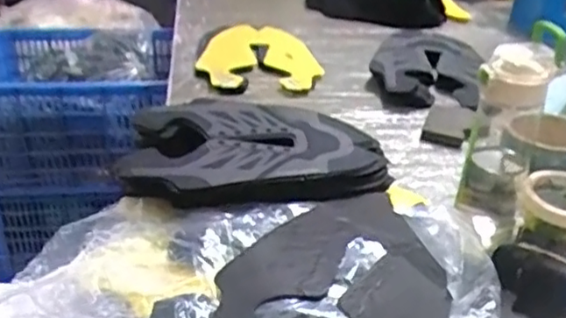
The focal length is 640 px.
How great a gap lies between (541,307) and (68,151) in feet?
3.99

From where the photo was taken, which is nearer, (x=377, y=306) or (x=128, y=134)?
(x=377, y=306)

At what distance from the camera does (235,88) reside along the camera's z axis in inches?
41.75

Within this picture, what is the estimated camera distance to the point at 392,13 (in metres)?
1.39

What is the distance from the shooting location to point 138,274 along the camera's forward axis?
24.96 inches

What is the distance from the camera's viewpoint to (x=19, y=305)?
1.750ft

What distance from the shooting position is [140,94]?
1.46 meters

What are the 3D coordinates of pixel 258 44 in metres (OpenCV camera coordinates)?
(-0.044, -0.209, 1.172)

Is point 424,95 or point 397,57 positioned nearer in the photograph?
point 424,95

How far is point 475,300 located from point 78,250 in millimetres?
410

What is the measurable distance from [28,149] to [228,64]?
0.67m

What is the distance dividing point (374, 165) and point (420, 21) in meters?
0.72

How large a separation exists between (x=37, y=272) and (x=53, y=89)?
860 millimetres

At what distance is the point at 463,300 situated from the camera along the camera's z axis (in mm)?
590

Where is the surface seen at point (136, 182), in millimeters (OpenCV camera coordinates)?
(-168, 27, 740)

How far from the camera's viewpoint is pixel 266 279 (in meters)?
0.60

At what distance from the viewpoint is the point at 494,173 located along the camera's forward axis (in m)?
0.74

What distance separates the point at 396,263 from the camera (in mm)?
645

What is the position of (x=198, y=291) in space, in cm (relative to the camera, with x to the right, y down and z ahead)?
(-7.9, 12.4, 60.6)

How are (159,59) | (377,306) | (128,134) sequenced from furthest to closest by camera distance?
(159,59)
(128,134)
(377,306)

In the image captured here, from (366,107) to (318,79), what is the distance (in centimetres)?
13.3

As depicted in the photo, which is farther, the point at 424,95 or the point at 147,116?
the point at 424,95

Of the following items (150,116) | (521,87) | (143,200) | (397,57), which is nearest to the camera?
(521,87)
